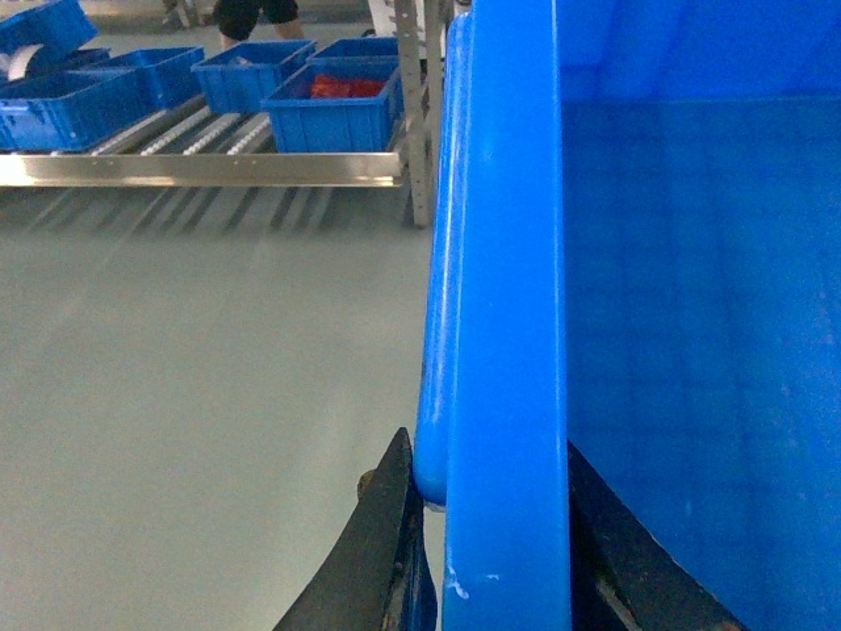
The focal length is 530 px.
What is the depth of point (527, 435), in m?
0.07
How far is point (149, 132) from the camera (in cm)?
184.1
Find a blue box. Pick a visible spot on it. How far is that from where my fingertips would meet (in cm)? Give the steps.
Where the fingertips would meet: at (478, 446), depth: about 10.0 cm
Blue box: at (310, 125), depth: about 149.8 cm
Ahead = object depth - fingertip depth = 149.8 - 10.0 = 139.8 cm
Right of the fingertips: about -35.3 cm
Down from the fingertips: about -59.5 cm
Total distance = sqrt(ahead^2 + right^2 + down^2) = sqrt(139.8^2 + (-35.3)^2 + (-59.5)^2) = 156.0 cm
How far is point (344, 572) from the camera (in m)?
0.07
